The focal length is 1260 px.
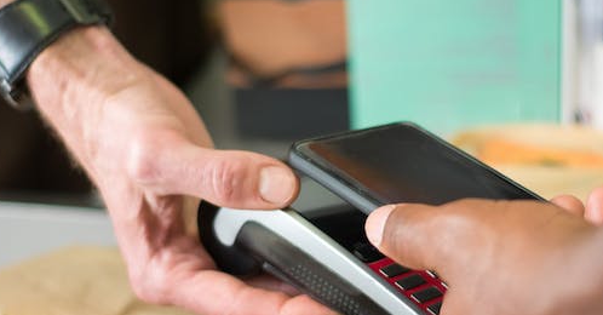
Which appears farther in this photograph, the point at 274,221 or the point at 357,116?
the point at 357,116

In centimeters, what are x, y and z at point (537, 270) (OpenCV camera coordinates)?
(9, 4, 49)

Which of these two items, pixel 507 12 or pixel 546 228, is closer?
pixel 546 228

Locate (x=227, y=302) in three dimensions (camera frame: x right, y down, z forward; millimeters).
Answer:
(-44, 87, 757)

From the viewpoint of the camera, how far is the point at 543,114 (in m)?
1.19

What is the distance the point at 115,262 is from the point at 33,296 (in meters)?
0.09

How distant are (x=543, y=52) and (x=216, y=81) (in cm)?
63

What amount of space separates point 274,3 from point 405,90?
0.22 m

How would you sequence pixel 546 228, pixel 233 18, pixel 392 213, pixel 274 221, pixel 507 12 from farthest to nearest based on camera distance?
pixel 233 18
pixel 507 12
pixel 274 221
pixel 392 213
pixel 546 228

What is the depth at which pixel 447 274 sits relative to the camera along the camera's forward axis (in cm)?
55

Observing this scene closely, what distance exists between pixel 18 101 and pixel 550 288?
0.55 metres

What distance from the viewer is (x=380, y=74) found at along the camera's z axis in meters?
1.22

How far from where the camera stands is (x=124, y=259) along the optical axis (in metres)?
0.86

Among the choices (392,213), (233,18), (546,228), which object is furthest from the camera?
(233,18)

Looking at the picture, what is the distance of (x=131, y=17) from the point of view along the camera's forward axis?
60.0 inches

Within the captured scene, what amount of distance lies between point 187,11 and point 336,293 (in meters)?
1.05

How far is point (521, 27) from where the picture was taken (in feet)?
3.85

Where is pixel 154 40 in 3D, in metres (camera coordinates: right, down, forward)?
(-0.18, -0.14, 1.58)

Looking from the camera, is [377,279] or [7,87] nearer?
[377,279]

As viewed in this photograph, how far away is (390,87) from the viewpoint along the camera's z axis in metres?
1.22

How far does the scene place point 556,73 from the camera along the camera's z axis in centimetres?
118

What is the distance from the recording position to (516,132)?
111cm

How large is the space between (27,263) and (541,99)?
543mm
